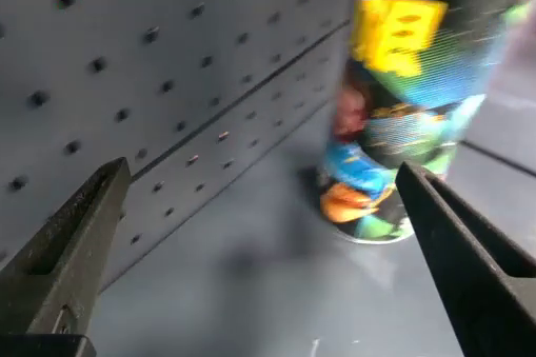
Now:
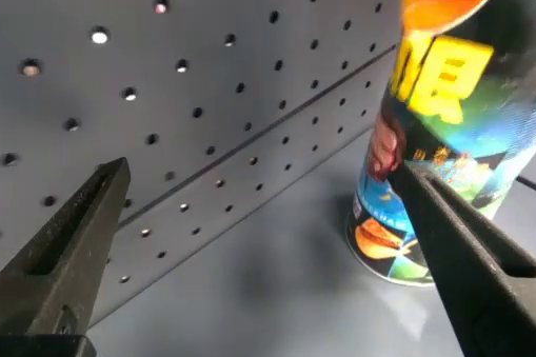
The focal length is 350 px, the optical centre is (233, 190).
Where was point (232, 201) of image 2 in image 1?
[203, 179]
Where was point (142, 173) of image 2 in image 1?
[113, 152]
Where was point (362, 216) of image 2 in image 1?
[329, 182]
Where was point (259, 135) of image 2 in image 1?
[227, 110]
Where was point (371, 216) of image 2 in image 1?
[337, 181]
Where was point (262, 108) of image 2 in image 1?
[228, 83]
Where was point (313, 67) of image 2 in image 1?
[274, 42]
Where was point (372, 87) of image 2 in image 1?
[327, 63]
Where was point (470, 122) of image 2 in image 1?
[426, 75]
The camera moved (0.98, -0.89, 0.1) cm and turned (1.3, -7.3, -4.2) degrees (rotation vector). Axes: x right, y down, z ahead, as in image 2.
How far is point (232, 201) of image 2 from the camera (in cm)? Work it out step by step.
In image 1: (203, 179)
Lens distortion: small
With the camera's turn undone = (203, 179) rotated by (-1.3, 7.3, 4.2) degrees = (248, 186)
Shift in x = 248 - 232 = 16 px
Pixels from centre = 248 - 233 = 15 px
Depth = (focal length · move right - pixels from centre · move ahead) / shift = (350 · 0.98 - 15 · 0.1) / 16 = (343 - 1.5) / 16 = 341.5 / 16 = 21.3 cm
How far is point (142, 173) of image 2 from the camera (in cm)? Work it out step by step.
In image 1: (113, 152)
Lens distortion: small
With the camera's turn undone = (113, 152) rotated by (-1.3, 7.3, 4.2) degrees = (164, 154)
Shift in x = 164 - 142 = 22 px
Pixels from centre = 164 - 233 = -69 px
Depth = (focal length · move right - pixels from centre · move ahead) / shift = (350 · 0.98 - (-69) · 0.1) / 22 = (343 - (-6.9)) / 22 = 349.9 / 22 = 15.9 cm
